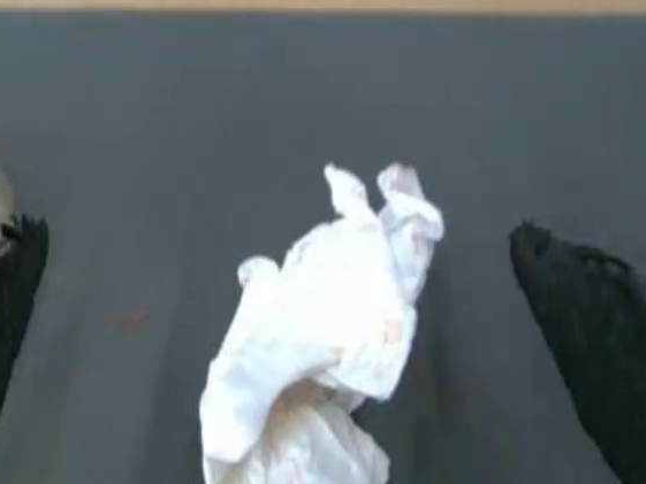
[request] How far is the surface at (496, 75) from where the picture was taken in cm?
[reply] About 23.5 cm
[request] Nearer to camera: the surface at (268, 68), or the crumpled white tissue at (313, 376)?
[reply] The crumpled white tissue at (313, 376)
[request] Range to the surface at (386, 270) in cm?
[reply] About 12.2 cm
